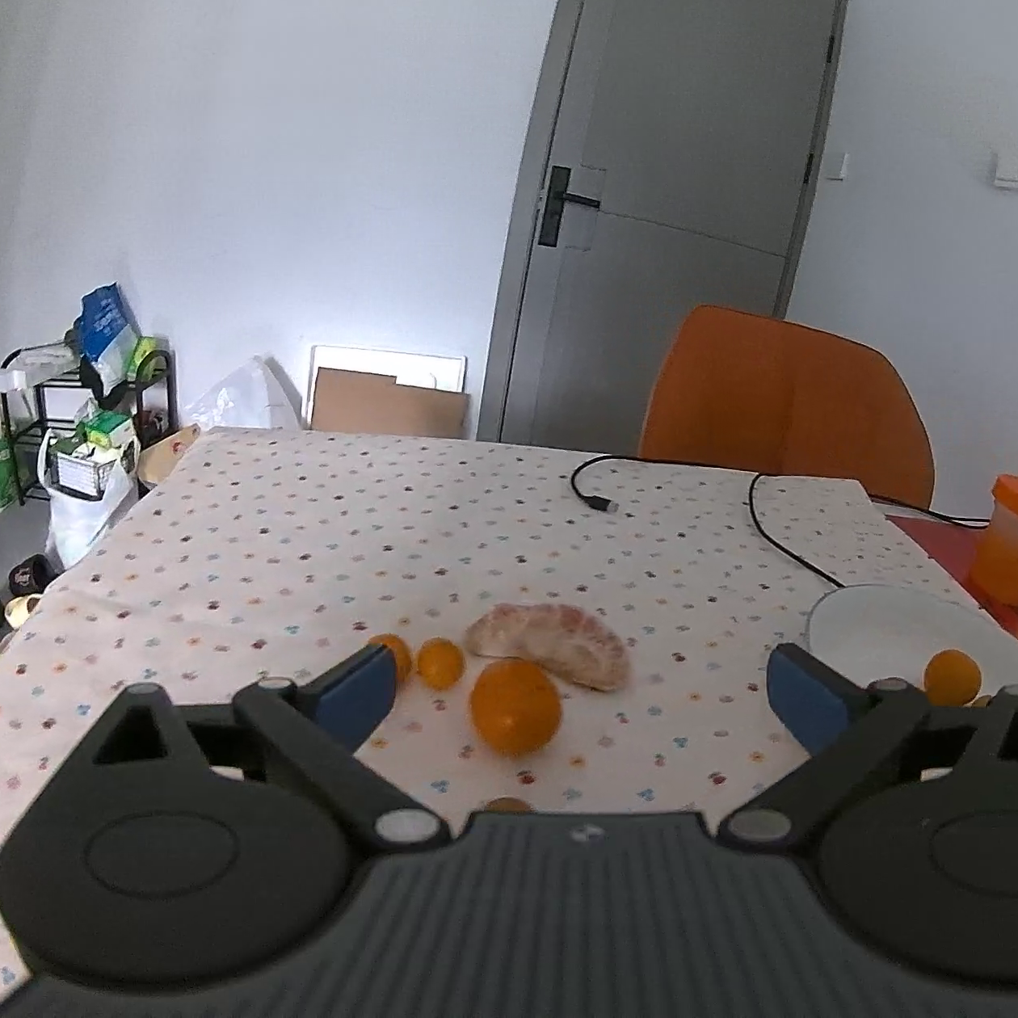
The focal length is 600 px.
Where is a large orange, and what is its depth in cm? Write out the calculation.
Pixel: (516, 709)
Opposite edges: (487, 666), (541, 746)
Size in the image = sqrt((541 - 487)^2 + (746 - 666)^2) = 97 px
Actual size ≈ 4.3 cm
Distance from the camera = focal length * actual size / size in the image = 600 * 4.3 / 97 = 26.6 cm
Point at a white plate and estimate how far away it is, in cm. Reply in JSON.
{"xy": [871, 633], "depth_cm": 36.0}
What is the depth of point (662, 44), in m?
1.365
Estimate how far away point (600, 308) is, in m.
1.714
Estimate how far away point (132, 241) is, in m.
1.323
